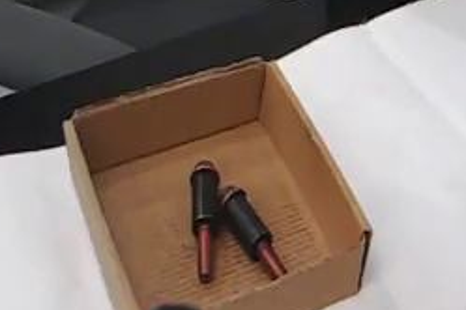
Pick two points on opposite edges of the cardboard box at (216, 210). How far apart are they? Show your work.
Actual size ≈ 12.9 cm
Opposite edges: (95, 249), (340, 172)
Size in pixels = √((340 − 95)² + (249 − 172)²) = 257 px
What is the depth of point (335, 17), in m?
0.643
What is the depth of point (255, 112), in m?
0.555
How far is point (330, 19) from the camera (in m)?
0.641
